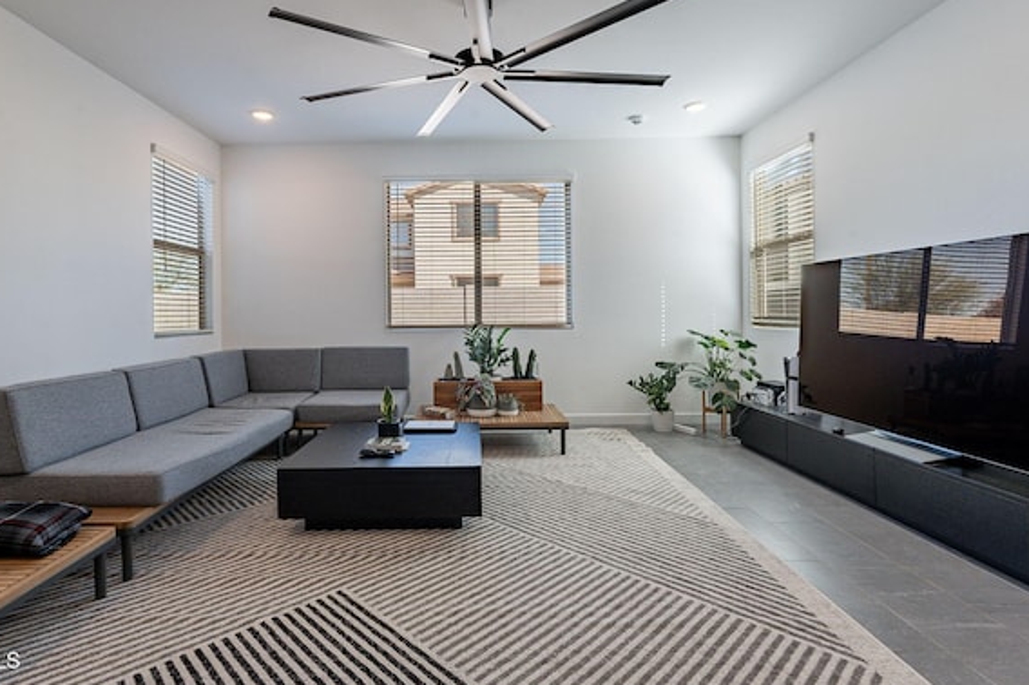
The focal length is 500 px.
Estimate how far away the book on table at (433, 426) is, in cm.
350.0
